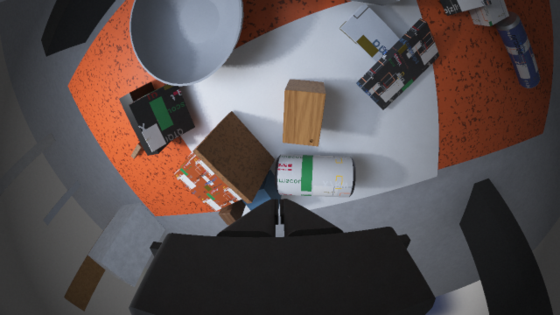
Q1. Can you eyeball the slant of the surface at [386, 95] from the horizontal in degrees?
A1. 29°

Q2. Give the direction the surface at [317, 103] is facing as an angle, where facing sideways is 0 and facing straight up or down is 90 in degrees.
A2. 90°

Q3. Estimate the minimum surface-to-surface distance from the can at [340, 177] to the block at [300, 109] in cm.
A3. 3.7 cm

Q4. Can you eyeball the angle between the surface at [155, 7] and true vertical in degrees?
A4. 37°

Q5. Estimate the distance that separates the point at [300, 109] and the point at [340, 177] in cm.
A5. 11.7 cm

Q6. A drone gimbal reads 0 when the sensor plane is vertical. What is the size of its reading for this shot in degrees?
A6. 54°

